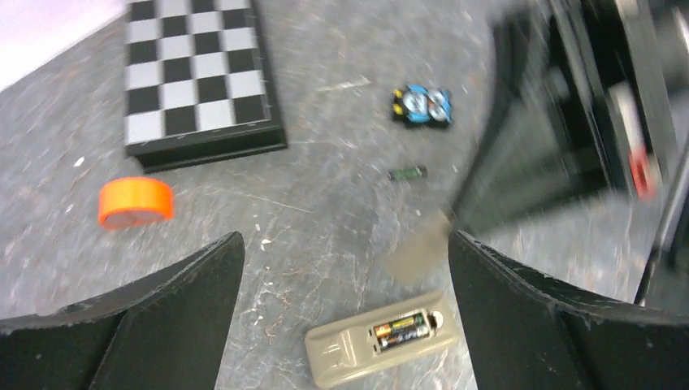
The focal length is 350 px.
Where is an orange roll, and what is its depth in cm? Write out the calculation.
Position in the image: (135, 201)
Opposite edges: (130, 176), (139, 225)
Size in the image = √((139 − 130)² + (225 − 176)²) = 50 px
Physical size ≈ 5.0 cm
Depth = focal length × physical size ÷ size in the image = 350 × 5.0 ÷ 50 = 35.0 cm
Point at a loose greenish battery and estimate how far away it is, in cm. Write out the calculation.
Position in the image: (409, 172)
Opposite edges: (389, 177), (427, 170)
Size in the image = √((427 − 389)² + (177 − 170)²) = 39 px
Physical size ≈ 4.2 cm
Depth = focal length × physical size ÷ size in the image = 350 × 4.2 ÷ 39 = 37.7 cm
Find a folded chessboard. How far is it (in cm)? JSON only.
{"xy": [195, 73], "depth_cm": 38.6}
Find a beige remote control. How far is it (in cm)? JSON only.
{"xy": [378, 340], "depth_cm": 29.8}
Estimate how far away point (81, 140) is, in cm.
38.5
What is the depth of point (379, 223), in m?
0.364
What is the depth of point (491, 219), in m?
0.186
